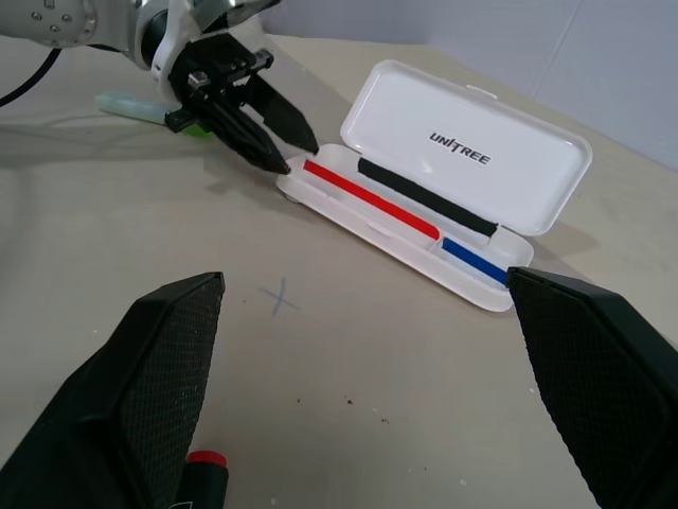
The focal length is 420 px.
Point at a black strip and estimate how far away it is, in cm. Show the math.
Position in the image: (410, 190)
Edges: (359, 164), (493, 231)
Apparent span = √((493 - 359)² + (231 - 164)²) = 150 px
Actual span ≈ 11.9 cm
Depth = focal length × actual span / apparent span = 420 × 11.9 / 150 = 33.3 cm
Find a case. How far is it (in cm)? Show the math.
Position in the image: (448, 175)
Edges: (345, 119), (545, 230)
Apparent span = √((545 - 345)² + (230 - 119)²) = 229 px
Actual span ≈ 18.0 cm
Depth = focal length × actual span / apparent span = 420 × 18.0 / 229 = 33.0 cm
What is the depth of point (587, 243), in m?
0.386
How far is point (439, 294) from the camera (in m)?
0.281
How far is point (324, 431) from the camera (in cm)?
19.3
